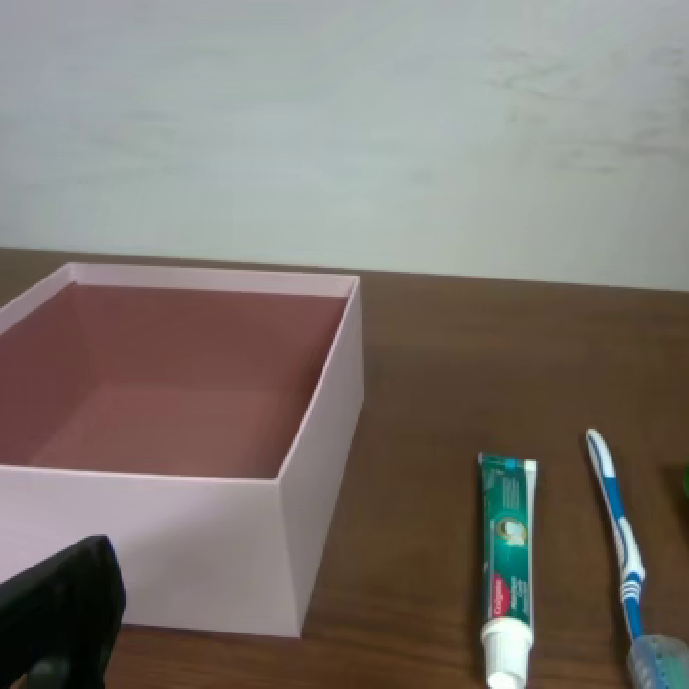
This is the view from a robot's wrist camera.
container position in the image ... column 177, row 544
